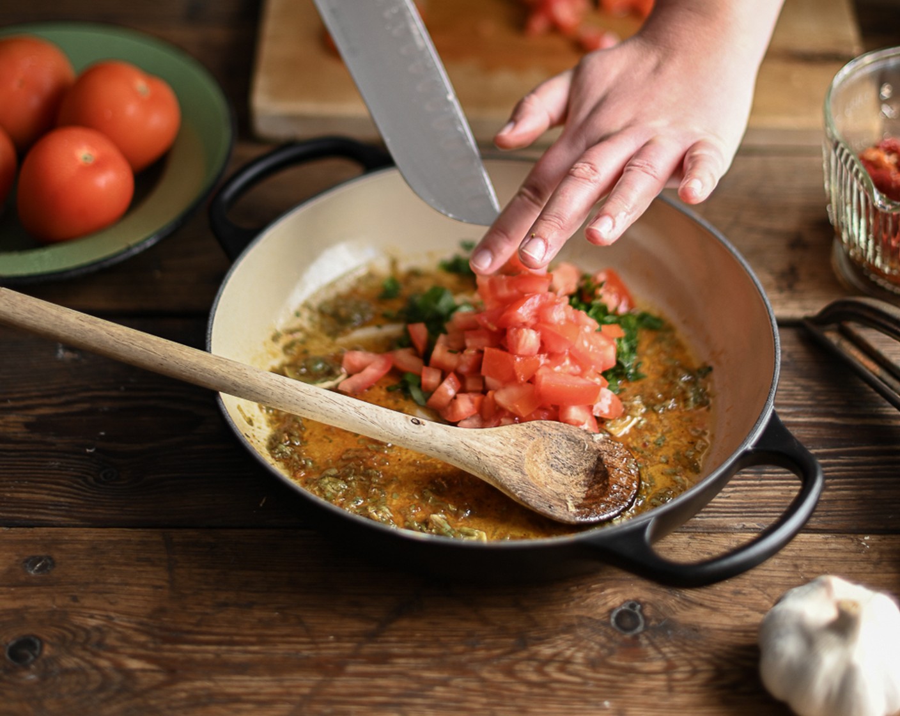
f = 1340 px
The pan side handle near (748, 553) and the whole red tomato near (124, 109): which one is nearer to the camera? pan side handle
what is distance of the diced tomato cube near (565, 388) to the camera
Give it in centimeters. 67.1
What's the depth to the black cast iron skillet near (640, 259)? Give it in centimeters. 77.7
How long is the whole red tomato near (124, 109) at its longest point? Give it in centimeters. 6.8
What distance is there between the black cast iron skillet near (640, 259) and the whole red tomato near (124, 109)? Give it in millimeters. 315
